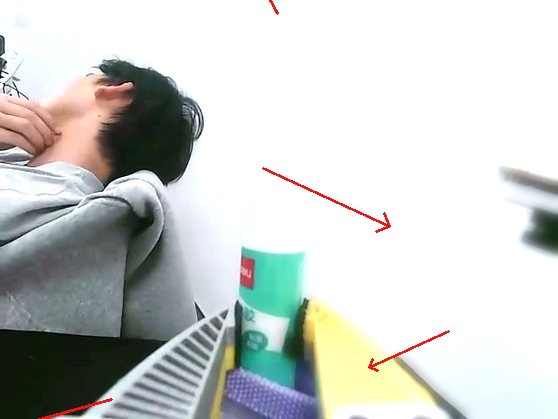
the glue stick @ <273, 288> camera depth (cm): 11.7
